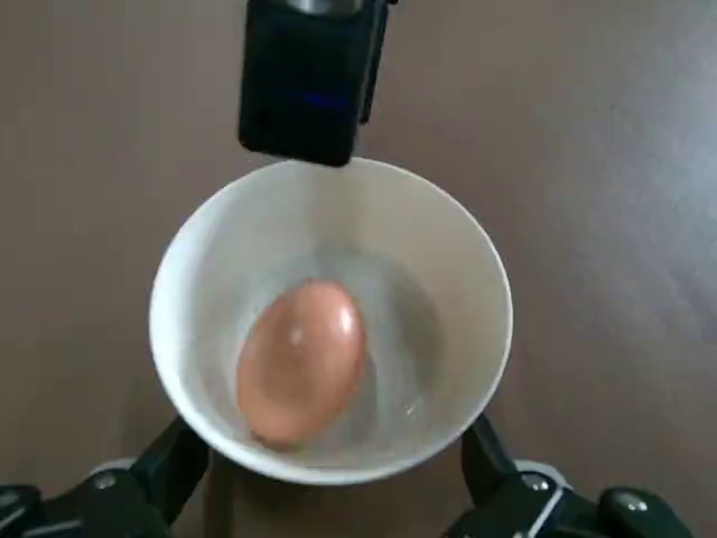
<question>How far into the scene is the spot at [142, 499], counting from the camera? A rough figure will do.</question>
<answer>roughly 9cm</answer>
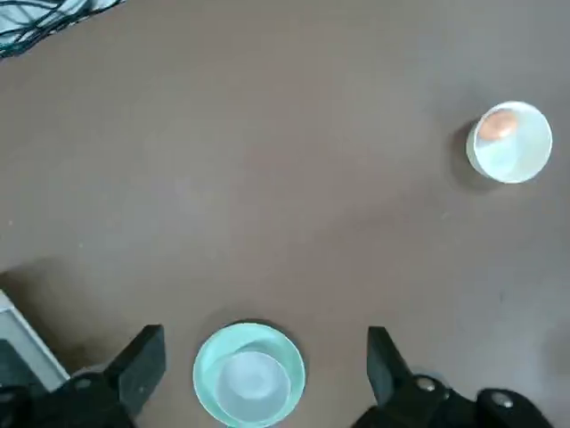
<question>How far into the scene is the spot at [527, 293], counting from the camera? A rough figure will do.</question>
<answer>roughly 58cm</answer>
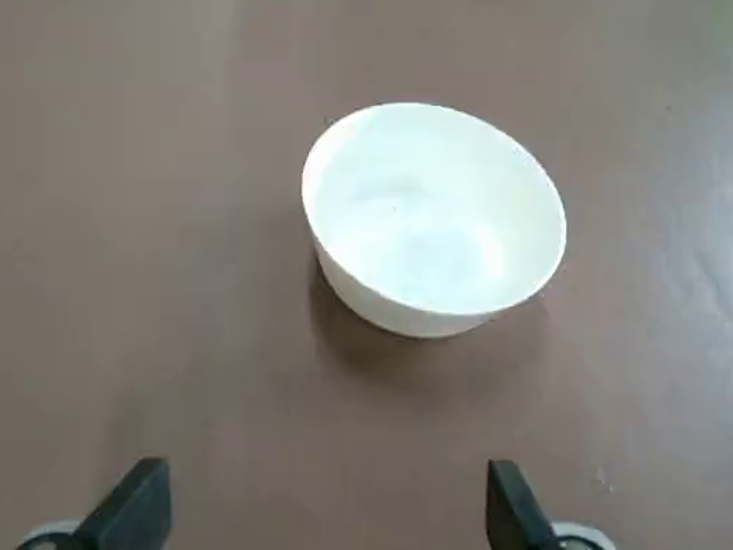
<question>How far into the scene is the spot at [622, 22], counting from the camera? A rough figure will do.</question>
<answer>roughly 43cm</answer>
